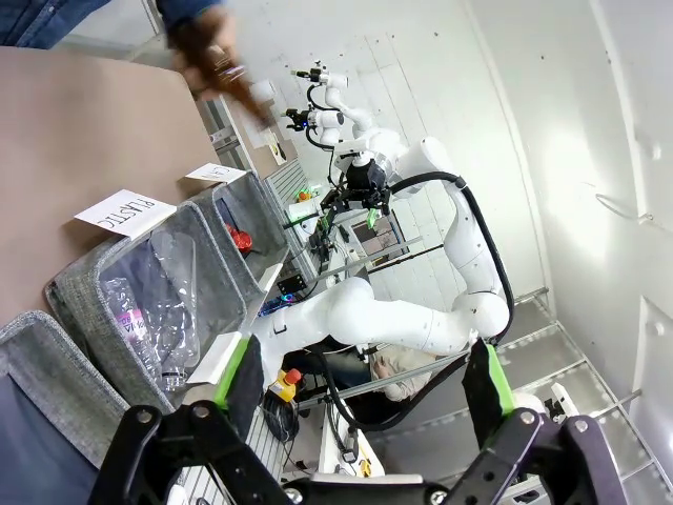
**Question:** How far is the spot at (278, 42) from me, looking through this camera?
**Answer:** 2.34 metres

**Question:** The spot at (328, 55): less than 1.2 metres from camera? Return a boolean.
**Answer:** false

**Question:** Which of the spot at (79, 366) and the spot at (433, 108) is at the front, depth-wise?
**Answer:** the spot at (79, 366)

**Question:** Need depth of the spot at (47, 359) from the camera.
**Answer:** 0.28 metres

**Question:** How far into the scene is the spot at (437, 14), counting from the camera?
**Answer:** 2.25 metres

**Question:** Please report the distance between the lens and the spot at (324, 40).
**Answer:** 2.34 metres

